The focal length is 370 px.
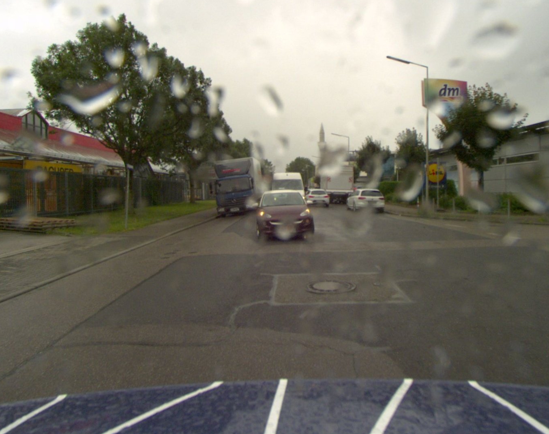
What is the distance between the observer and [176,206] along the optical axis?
32386 mm

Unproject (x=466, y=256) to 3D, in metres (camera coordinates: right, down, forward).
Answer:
(4.19, 0.84, 7.99)

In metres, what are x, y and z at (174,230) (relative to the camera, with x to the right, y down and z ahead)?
(-4.25, 0.56, 15.91)

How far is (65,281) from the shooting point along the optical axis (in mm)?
7493

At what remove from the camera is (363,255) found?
8617mm

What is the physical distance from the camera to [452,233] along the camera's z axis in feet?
38.5

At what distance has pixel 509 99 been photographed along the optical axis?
18012mm

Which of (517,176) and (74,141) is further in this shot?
(74,141)

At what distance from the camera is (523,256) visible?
7743 millimetres

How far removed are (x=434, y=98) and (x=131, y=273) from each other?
72.7 feet

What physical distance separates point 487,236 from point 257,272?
7.58 metres

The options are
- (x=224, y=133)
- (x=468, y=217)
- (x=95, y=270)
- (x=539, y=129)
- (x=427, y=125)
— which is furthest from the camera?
(x=224, y=133)

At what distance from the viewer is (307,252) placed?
921 cm

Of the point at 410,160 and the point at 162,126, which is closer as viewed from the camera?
the point at 162,126

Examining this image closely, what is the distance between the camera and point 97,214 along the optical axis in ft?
74.9

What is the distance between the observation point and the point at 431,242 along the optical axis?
9.92 metres

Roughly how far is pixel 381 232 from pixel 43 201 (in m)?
16.1

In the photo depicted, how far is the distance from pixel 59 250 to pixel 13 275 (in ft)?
9.17

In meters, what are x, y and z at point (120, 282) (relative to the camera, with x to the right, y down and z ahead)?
(-2.89, 1.20, 7.10)

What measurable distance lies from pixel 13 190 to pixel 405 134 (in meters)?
27.9

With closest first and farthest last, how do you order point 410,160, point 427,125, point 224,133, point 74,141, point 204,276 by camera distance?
point 204,276 < point 427,125 < point 410,160 < point 224,133 < point 74,141

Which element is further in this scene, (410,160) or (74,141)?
(74,141)

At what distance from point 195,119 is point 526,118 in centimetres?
1761
